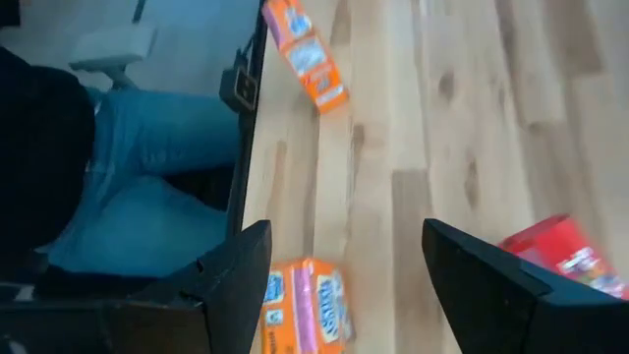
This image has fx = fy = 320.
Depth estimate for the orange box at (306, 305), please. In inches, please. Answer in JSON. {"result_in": 8.8}
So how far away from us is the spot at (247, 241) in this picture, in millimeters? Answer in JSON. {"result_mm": 87}
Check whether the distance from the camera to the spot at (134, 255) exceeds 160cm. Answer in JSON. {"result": false}
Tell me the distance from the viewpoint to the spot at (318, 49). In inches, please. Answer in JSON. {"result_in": 12.8}
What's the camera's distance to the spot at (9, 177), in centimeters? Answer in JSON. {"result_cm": 55.1}
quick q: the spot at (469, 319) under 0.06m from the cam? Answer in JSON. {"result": false}
